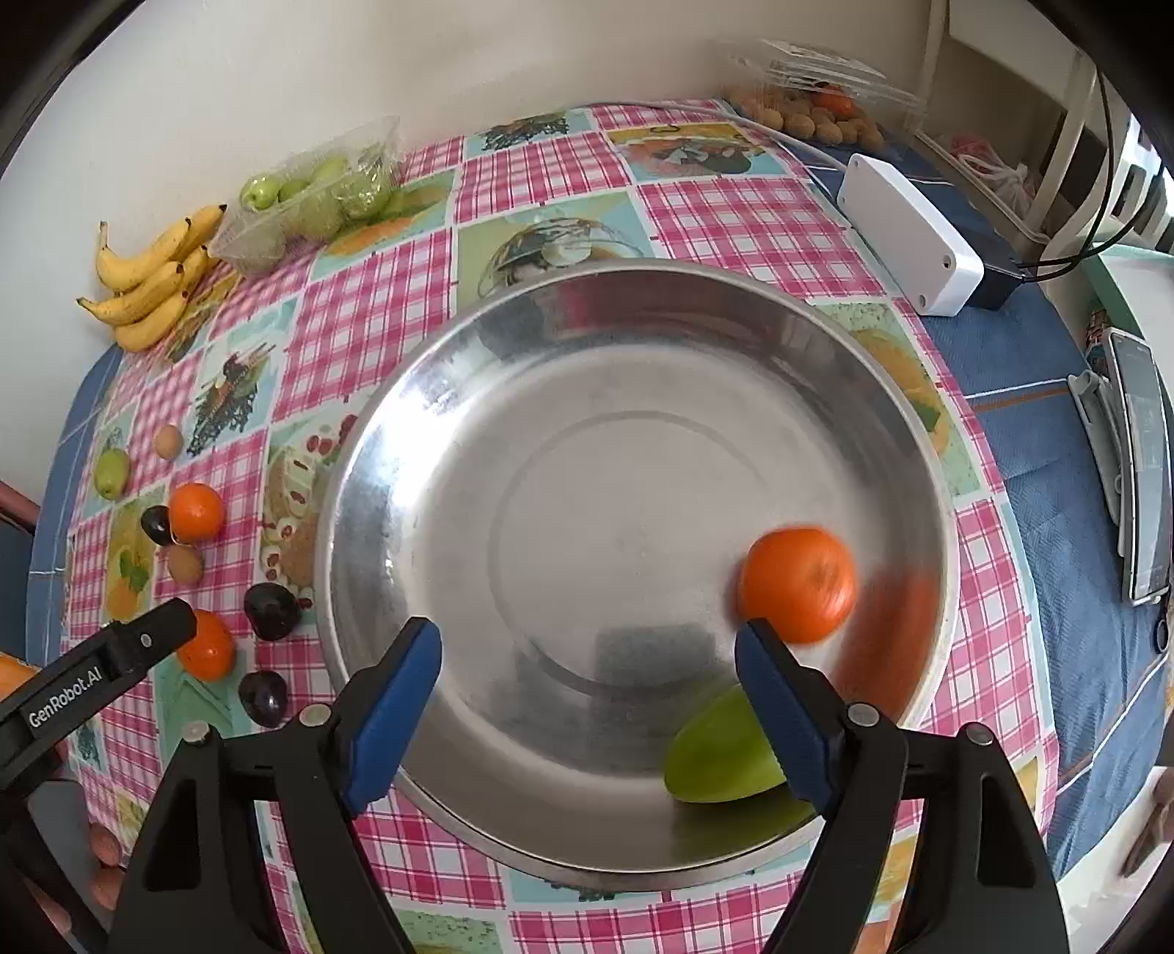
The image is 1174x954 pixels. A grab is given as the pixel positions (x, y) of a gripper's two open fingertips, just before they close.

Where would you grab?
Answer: [[247, 627], [321, 589]]

